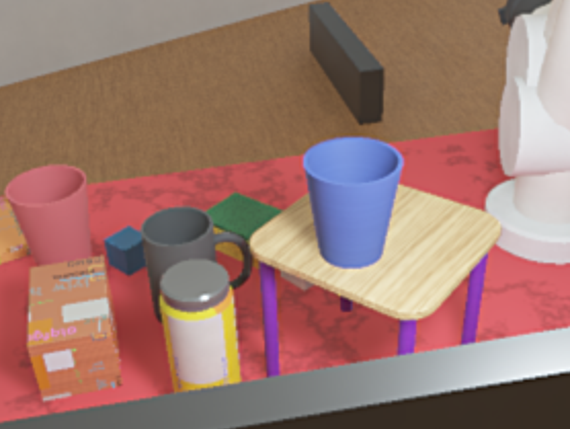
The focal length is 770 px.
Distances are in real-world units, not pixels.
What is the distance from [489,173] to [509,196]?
0.387 ft

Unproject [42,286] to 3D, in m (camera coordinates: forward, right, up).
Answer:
(0.731, -0.235, -0.069)

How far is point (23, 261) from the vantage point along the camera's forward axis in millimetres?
884

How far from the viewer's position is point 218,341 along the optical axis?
2.069 ft

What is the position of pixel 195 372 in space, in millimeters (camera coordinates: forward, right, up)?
(642, -75, -133)

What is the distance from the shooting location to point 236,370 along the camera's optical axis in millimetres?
670

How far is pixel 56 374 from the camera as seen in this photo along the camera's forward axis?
0.684 meters

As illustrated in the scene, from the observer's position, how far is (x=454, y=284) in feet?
1.904

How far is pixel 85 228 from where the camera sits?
83.6 cm

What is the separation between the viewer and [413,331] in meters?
0.572

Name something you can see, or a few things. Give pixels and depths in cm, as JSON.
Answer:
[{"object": "cup", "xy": [351, 206], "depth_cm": 55.5}, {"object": "jar", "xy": [199, 325], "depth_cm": 61.4}, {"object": "box", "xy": [72, 329], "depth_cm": 67.7}]

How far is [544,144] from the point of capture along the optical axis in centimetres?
78.8
